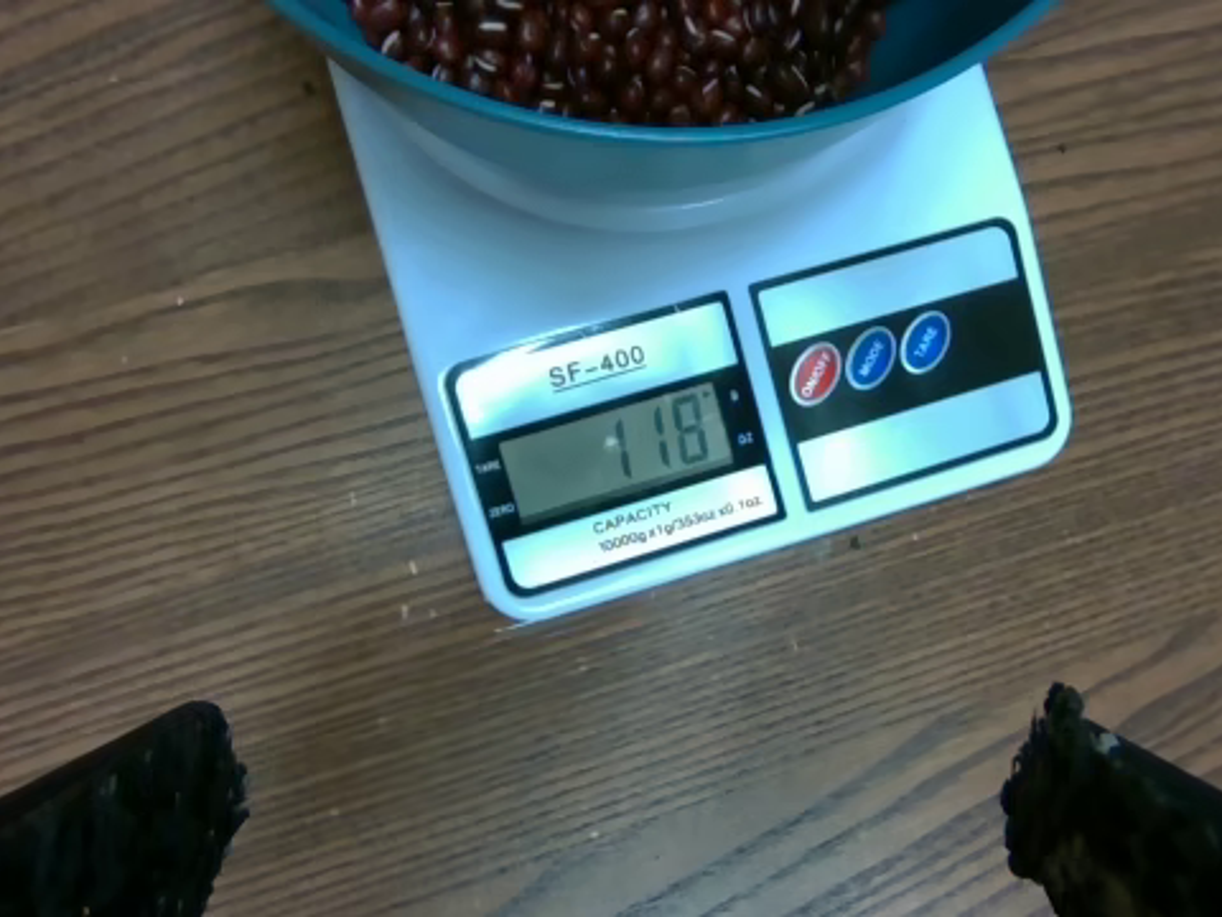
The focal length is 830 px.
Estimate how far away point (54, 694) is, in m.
0.197
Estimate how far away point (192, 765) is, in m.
0.087
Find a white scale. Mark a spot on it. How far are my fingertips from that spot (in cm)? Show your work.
Where the fingertips would meet: pixel (637, 753), depth ~ 9.5 cm
White scale: pixel (724, 383), depth ~ 19.6 cm
Ahead = object depth - fingertip depth = 19.6 - 9.5 = 10.1 cm
Right of the fingertips ~ 2.0 cm
Down from the fingertips ~ -5.2 cm
Straight-line distance = sqrt(ahead**2 + right**2 + down**2) = sqrt(10.1**2 + 2.0**2 + (-5.2)**2) = 11.5 cm
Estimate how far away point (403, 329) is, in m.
0.189
